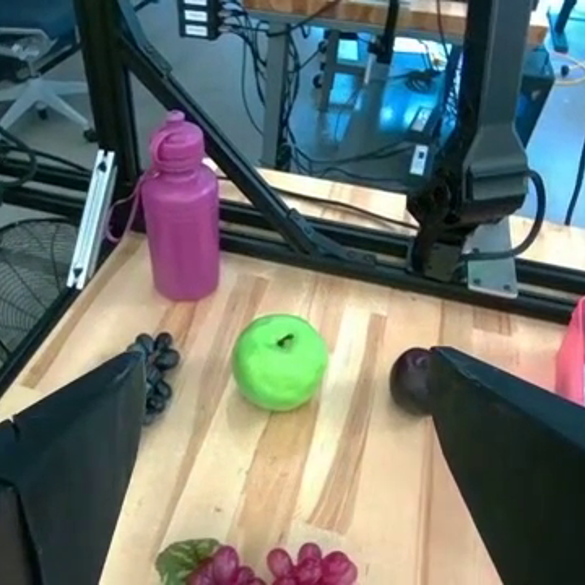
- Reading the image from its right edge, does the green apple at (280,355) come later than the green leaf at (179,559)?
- no
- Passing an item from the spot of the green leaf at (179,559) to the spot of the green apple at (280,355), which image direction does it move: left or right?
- right
